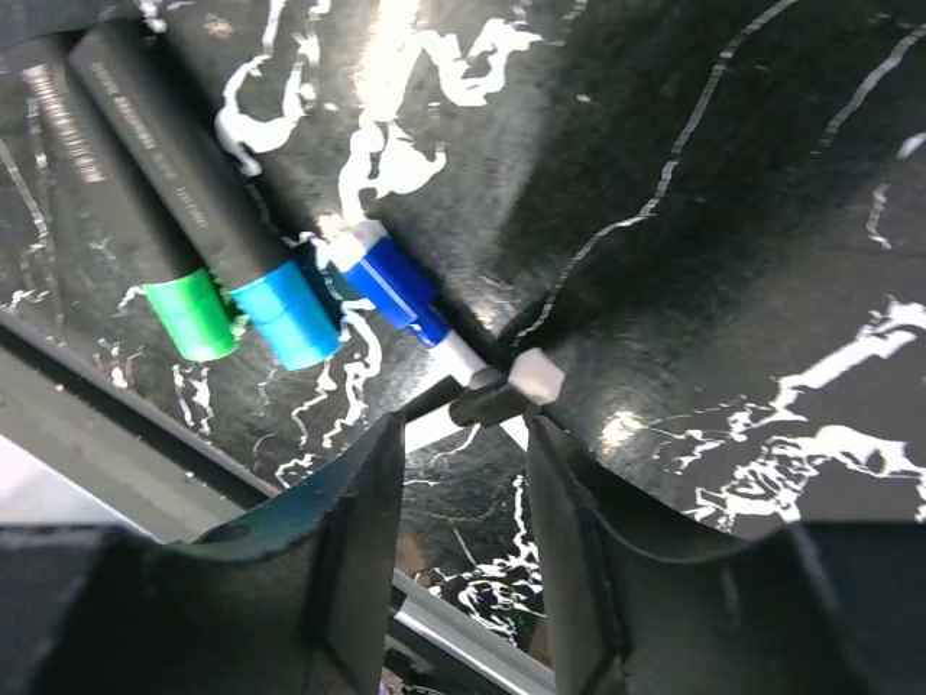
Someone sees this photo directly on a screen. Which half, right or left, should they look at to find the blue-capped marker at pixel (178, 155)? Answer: left
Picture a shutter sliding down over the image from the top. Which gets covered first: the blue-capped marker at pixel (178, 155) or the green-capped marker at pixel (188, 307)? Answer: the blue-capped marker
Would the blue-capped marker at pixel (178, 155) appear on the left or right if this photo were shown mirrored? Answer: right
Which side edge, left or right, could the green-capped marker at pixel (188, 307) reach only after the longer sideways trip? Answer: right
